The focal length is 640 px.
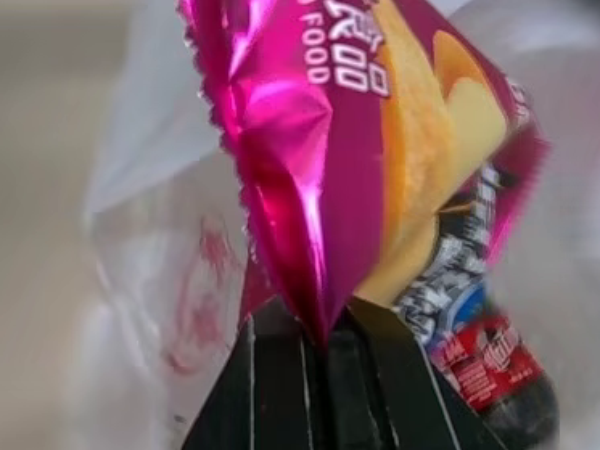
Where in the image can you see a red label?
(484, 359)

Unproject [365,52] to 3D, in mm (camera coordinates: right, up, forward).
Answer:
(9, 24, 91)

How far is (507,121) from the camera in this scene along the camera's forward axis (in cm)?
12.1

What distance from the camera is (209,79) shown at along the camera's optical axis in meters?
0.084

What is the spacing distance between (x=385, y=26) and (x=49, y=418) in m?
0.192

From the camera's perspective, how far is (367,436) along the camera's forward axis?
0.064m

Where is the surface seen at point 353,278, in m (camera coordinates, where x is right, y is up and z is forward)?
(0.006, -0.007, 0.080)

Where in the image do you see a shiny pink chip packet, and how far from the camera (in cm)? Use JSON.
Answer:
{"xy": [349, 126], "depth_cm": 8.3}

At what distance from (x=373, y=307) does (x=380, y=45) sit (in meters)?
0.039

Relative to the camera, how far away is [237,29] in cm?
8.6

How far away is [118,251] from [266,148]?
204 millimetres

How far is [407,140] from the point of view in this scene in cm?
9.4

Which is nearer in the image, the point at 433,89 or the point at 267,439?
the point at 267,439

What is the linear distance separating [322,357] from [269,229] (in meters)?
0.016

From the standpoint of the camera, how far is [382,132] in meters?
0.089

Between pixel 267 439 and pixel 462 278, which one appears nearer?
pixel 267 439

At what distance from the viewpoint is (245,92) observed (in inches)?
3.21

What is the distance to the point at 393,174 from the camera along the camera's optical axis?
0.089 metres

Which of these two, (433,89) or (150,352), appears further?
(150,352)
